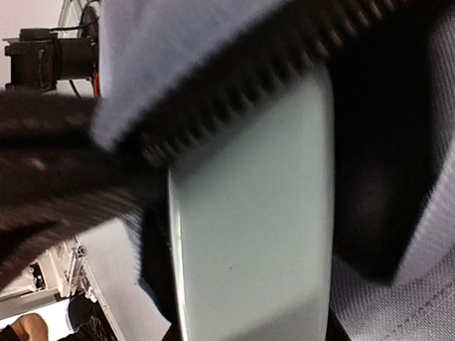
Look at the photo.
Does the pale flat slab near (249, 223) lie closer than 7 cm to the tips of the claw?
Yes.

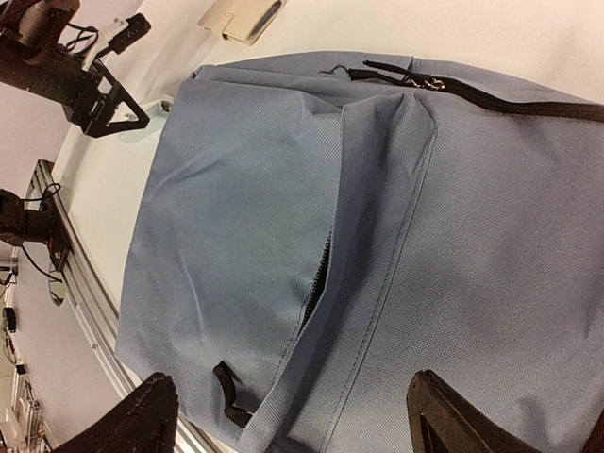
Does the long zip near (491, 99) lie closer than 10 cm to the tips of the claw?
No.

